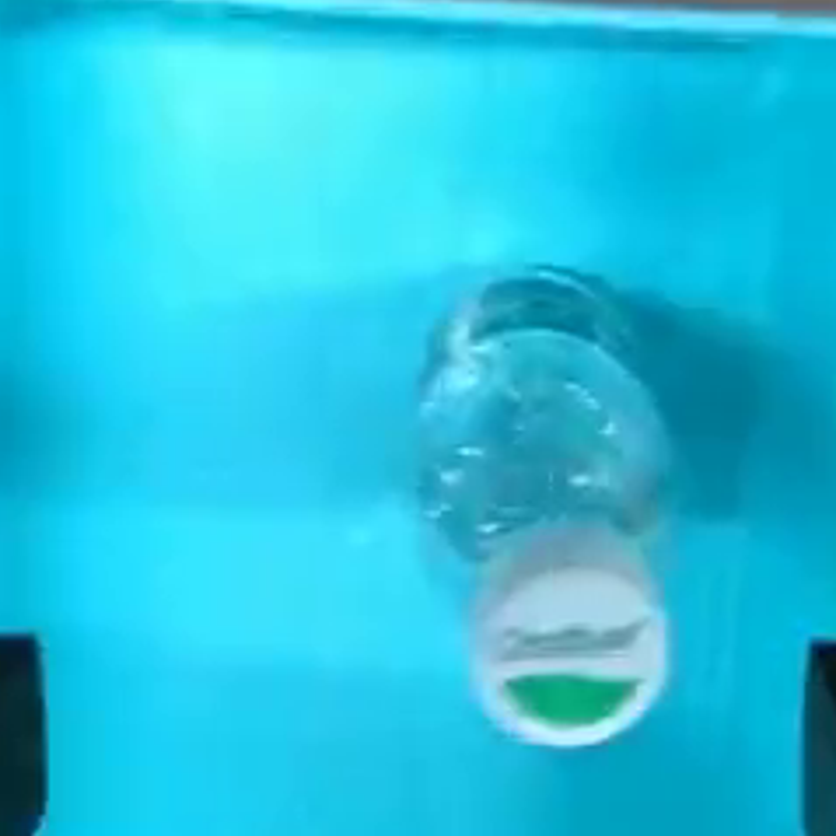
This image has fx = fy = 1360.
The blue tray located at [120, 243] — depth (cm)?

38.5

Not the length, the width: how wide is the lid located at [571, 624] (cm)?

3.0

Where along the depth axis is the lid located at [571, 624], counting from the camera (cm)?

21.2

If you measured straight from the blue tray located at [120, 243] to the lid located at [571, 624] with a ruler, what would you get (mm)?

217

